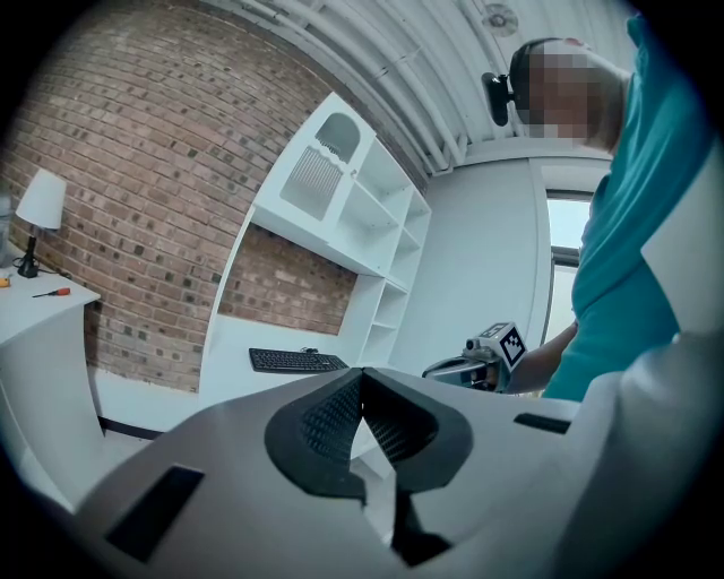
What's the camera depth reading for pixel (434, 258)? Give it in inches.
Answer: 56.5 in.
Is it the case that pixel (376, 236) is closer to the camera than pixel (355, 188)?
Answer: No.
Would pixel (300, 312) be farther from the viewpoint than pixel (441, 247)?
Answer: No.
So which is further, pixel (210, 209) or pixel (505, 193)?
Answer: Pixel (505, 193).
Could you work out the distance between pixel (434, 258) and pixel (441, 247)? Give it in inches.
Answer: 4.7 in.
Roughly how far is pixel (355, 188) from pixel (300, 312) in the actual scene? Give it in inches.
Answer: 28.2 in.
